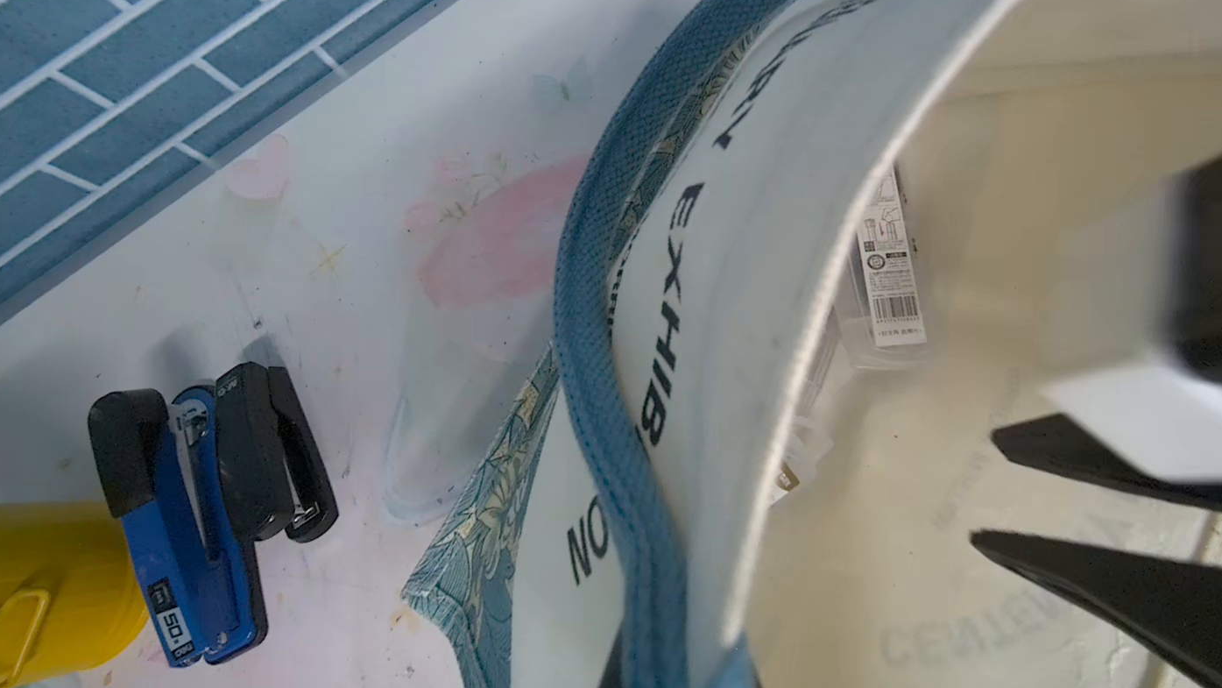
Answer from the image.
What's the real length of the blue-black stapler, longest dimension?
around 15.1 cm
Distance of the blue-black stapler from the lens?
around 35.3 cm
